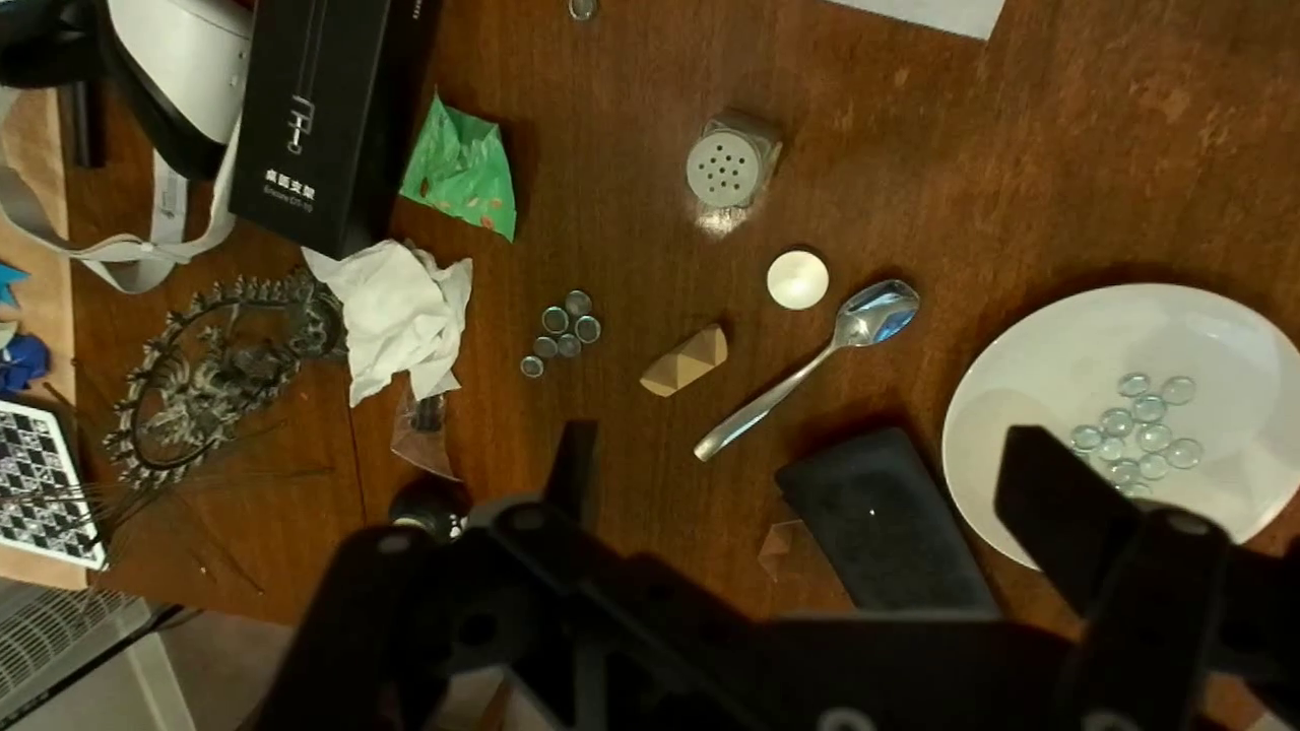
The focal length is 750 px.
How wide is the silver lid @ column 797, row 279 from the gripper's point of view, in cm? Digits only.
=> 4.2
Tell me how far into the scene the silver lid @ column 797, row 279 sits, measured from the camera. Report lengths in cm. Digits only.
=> 51.1
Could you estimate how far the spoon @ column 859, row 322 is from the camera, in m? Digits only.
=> 0.503
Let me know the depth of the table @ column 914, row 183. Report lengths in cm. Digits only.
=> 48.2
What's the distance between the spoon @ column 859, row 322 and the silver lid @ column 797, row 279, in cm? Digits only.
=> 5.1
